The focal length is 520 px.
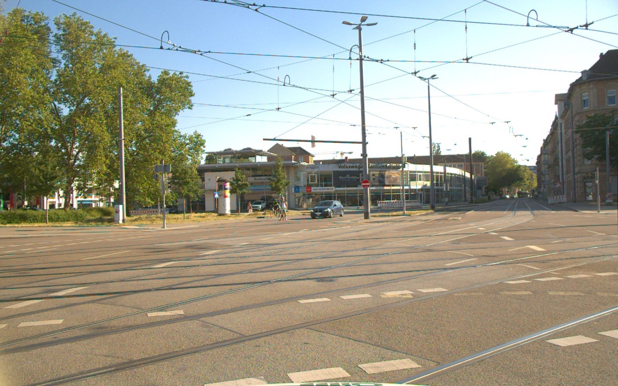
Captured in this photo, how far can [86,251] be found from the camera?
18.5 meters

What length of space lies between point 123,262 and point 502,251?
1026 cm

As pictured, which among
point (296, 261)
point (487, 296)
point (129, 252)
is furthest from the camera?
point (129, 252)

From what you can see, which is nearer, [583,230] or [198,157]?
[583,230]

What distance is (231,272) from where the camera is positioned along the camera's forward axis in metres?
11.4

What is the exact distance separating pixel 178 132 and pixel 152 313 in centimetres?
5967

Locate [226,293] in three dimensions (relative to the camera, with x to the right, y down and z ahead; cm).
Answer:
(-148, 167, 880)

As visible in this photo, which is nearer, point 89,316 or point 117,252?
point 89,316

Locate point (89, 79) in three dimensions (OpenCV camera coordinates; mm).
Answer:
(-20660, -9668, 47804)

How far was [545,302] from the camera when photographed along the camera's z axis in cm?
731

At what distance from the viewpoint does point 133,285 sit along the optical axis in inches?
395

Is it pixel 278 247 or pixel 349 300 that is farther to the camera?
pixel 278 247

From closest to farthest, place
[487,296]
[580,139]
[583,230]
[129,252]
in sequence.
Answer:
[487,296] < [129,252] < [583,230] < [580,139]

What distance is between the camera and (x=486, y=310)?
22.6 ft

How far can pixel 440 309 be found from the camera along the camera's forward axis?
7003 millimetres

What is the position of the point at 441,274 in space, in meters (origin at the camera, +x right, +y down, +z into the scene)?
(2.52, 1.59, 10.27)

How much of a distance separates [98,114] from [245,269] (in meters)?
42.4

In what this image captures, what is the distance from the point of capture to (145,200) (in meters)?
62.0

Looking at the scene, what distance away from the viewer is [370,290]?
8667 mm

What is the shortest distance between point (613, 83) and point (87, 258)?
70.6 meters

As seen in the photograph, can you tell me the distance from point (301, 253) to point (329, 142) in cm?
2429

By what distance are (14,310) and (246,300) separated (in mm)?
3553

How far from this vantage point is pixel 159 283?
1021 centimetres
